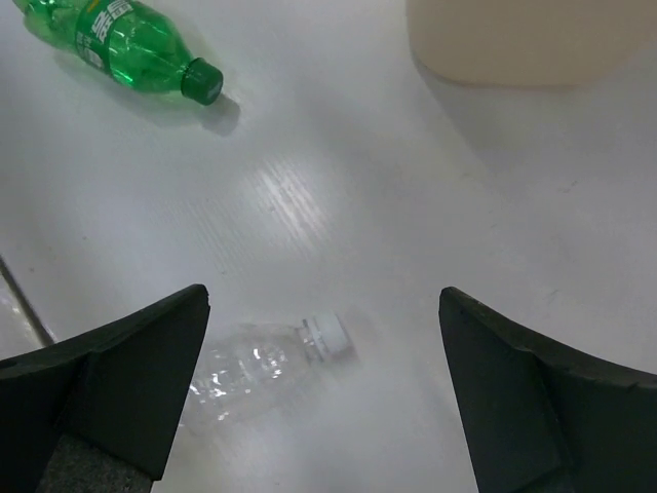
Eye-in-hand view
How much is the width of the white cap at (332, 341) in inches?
1 inch

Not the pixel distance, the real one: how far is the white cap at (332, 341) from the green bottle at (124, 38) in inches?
11 inches

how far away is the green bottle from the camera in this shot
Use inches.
11 inches

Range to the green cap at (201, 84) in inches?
12 inches

